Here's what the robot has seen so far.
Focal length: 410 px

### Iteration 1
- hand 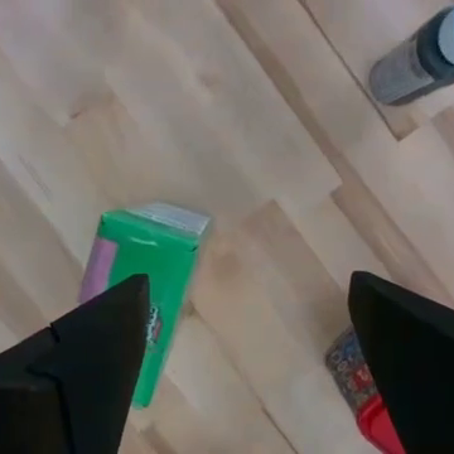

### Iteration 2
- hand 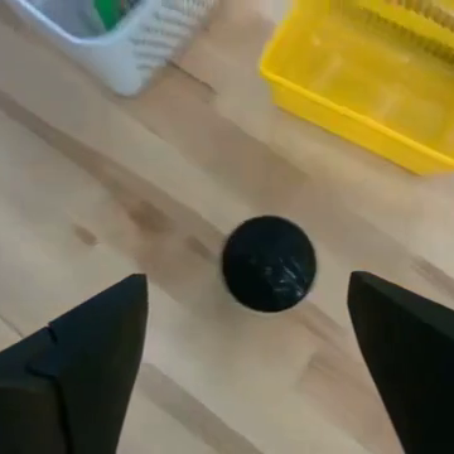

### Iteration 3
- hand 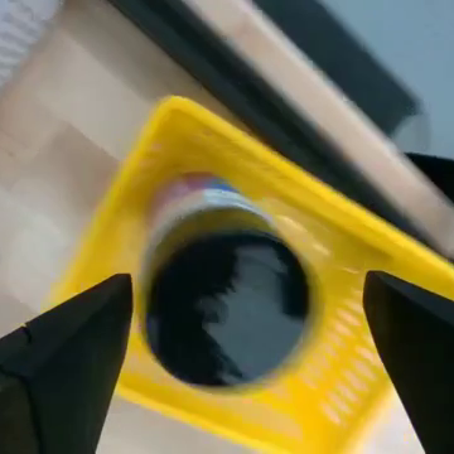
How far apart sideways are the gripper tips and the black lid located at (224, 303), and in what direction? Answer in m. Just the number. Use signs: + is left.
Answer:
0.009
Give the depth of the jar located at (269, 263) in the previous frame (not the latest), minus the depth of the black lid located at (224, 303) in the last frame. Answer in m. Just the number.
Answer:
0.088
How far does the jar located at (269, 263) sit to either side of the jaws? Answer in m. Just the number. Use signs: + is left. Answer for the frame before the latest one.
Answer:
-0.011
